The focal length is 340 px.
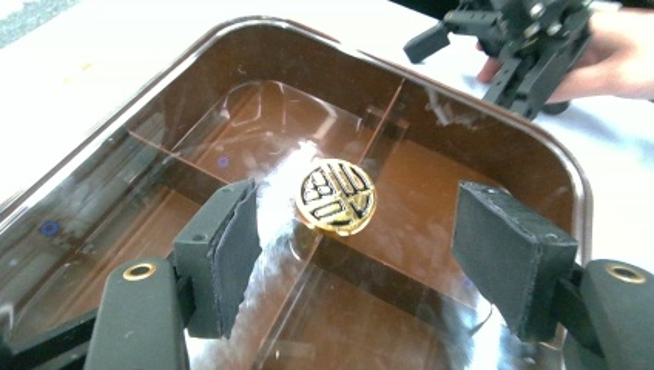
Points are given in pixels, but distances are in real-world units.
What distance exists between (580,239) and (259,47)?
0.233 metres

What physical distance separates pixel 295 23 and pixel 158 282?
0.209 metres

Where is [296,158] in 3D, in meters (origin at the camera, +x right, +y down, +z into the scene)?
(-0.022, -0.020, 0.241)

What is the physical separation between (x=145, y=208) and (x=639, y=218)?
353 millimetres

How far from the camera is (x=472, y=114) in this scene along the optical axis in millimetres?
213

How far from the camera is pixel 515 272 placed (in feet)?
0.245

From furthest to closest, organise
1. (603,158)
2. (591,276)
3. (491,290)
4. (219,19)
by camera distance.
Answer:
1. (219,19)
2. (603,158)
3. (491,290)
4. (591,276)

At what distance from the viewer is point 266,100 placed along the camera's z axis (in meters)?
0.263

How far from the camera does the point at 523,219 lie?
76 mm

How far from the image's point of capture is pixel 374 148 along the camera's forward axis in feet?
0.813

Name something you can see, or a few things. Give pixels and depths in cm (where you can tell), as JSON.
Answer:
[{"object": "gold knob", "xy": [337, 195], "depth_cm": 13.1}, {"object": "glass lid", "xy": [233, 130]}]

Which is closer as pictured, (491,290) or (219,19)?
(491,290)

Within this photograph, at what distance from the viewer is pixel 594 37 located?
223 millimetres

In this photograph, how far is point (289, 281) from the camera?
0.199m

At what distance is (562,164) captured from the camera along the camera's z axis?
192 millimetres

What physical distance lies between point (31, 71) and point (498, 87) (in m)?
0.375

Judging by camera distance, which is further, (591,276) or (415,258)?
(415,258)

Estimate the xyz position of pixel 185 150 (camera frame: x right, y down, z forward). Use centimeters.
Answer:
(-9.8, -2.4, 23.3)
